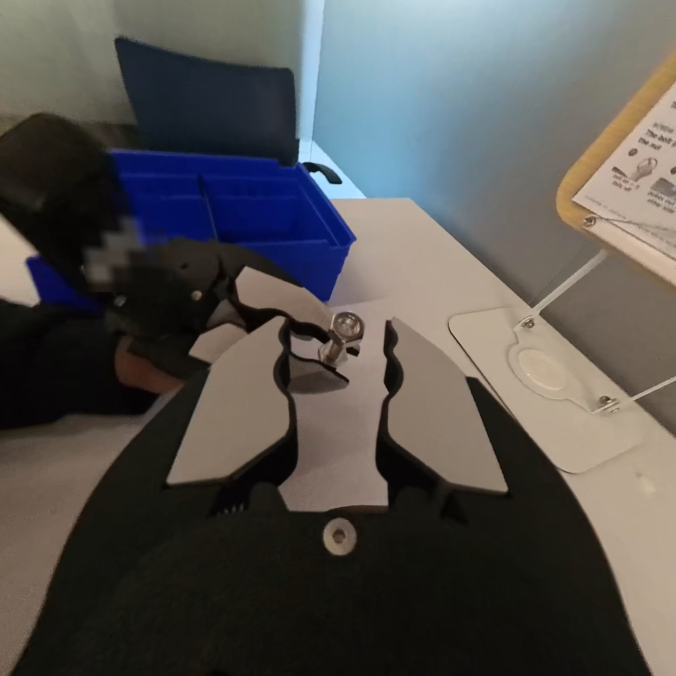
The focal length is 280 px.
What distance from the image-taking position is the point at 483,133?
1.657 ft

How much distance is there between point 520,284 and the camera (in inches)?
19.51

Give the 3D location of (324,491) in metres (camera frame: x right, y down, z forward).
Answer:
(-0.011, 0.129, 0.238)

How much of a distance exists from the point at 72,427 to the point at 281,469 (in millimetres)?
263

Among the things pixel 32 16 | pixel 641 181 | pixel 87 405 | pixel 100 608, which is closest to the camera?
pixel 100 608

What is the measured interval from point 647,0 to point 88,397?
2.200 feet

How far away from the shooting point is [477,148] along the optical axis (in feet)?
1.707

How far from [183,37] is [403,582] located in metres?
1.331

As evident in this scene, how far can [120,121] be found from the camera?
0.913 meters

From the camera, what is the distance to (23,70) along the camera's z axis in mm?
776

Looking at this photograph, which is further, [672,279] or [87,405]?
[672,279]

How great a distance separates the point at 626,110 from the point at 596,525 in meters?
0.418

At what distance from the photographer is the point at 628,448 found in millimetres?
320

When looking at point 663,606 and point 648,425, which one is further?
point 648,425

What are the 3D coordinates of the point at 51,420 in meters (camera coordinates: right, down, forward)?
(-0.230, 0.066, 0.227)

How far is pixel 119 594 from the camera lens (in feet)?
0.137

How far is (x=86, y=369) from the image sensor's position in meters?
0.196

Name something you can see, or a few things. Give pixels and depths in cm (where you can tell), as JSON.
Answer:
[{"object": "clear stand", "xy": [530, 384]}, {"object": "white table", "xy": [420, 256], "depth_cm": 50.9}, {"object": "dark chair", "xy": [205, 110], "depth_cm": 83.0}, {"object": "blue compartment bin", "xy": [256, 219], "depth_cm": 44.7}, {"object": "nut", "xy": [331, 354], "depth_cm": 16.1}]
